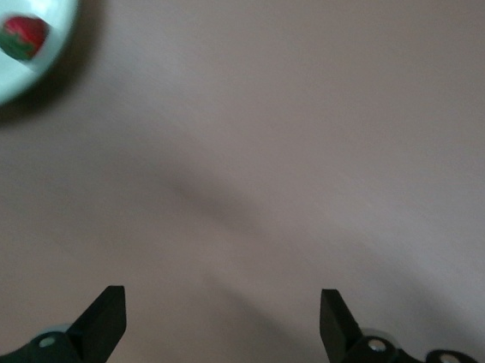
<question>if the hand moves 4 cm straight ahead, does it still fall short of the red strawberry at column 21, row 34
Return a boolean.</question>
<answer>true</answer>
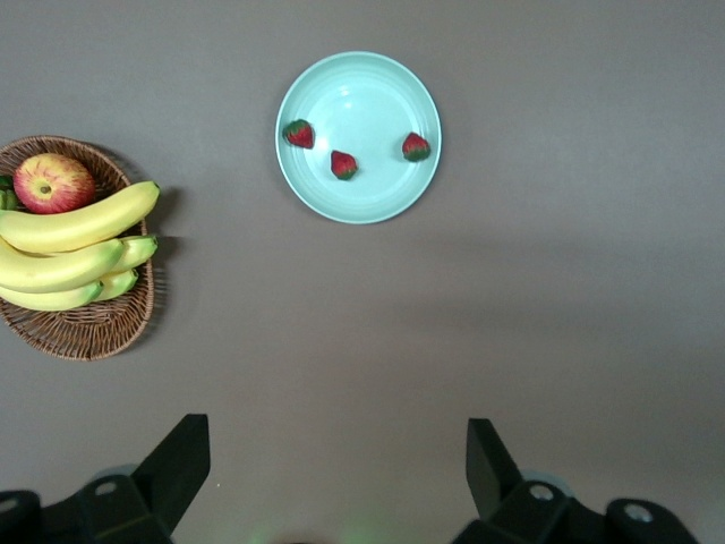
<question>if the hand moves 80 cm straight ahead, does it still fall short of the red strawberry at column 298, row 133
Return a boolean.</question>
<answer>false</answer>
